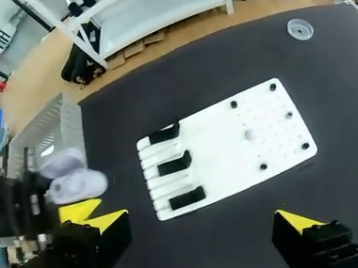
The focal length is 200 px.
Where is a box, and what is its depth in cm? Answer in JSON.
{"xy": [45, 128], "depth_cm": 44.3}
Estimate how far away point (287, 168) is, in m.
0.308
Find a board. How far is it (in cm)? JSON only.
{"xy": [229, 146], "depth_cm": 33.6}
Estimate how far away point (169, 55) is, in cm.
42.1
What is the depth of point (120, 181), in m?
0.372
